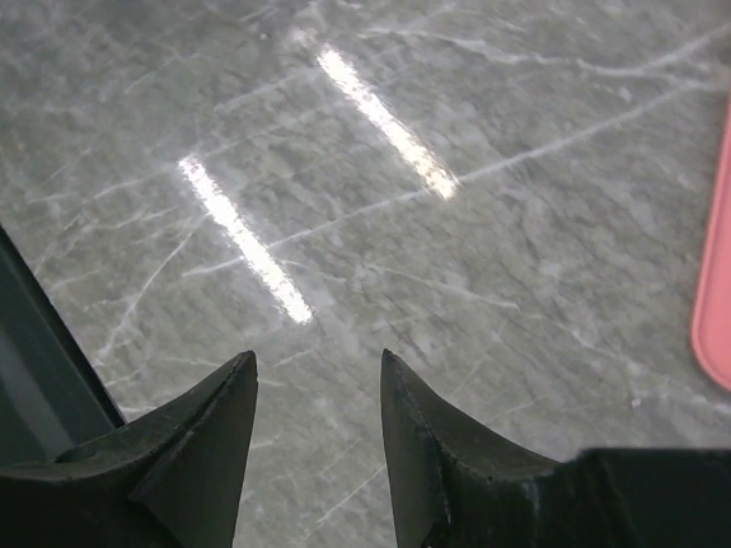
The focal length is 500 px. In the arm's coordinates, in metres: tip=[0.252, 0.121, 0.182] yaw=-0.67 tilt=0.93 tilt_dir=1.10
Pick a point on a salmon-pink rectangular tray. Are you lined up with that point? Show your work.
Salmon-pink rectangular tray: pixel (712, 310)
Spot straight below the gripper: (399, 338)
Error right in the image ≈ 0.169 m
Error up in the image ≈ 0.017 m
Image right, in the arm's axes = (cos(yaw), sin(yaw)) = (cos(-0.67), sin(-0.67)) = (0.784, -0.621)
Image up, in the arm's axes = (-sin(yaw), cos(yaw)) = (0.621, 0.784)
Move = error right * image right + error up * image up = 0.169 * (0.784, -0.621) + 0.017 * (0.621, 0.784) = (0.143, -0.092) m
New position = tip + move = (0.252, 0.121) + (0.143, -0.092) = (0.395, 0.029) m
Distance to move = sqrt(0.143^2 + (-0.092)^2) = 0.170 m
Lined up (within 0.02 m)? 0.170 >= 0.02, so no
